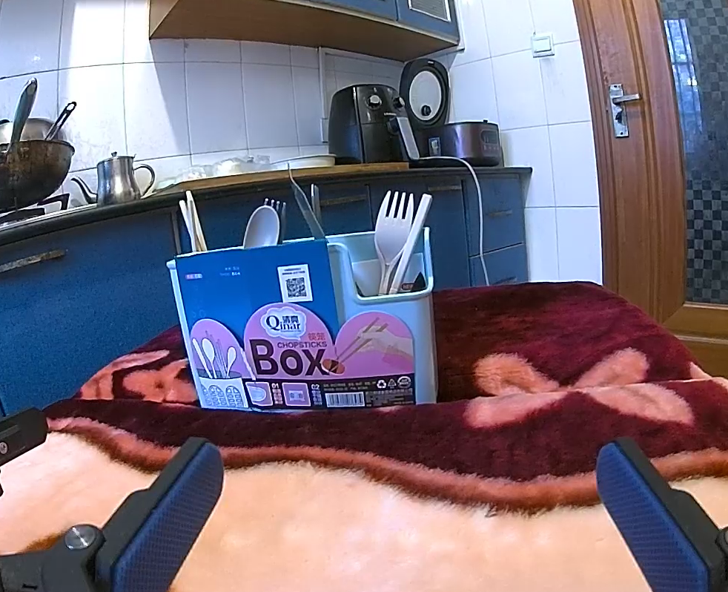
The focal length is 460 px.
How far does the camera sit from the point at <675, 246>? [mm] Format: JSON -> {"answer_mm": 1182}
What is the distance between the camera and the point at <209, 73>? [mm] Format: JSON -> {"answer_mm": 1231}
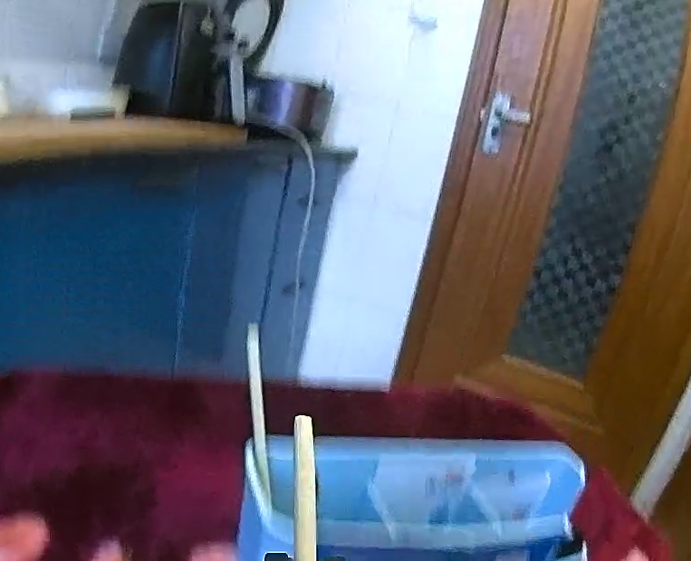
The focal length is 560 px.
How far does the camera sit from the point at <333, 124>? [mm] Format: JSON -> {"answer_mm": 1593}
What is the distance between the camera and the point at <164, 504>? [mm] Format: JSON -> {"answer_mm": 336}
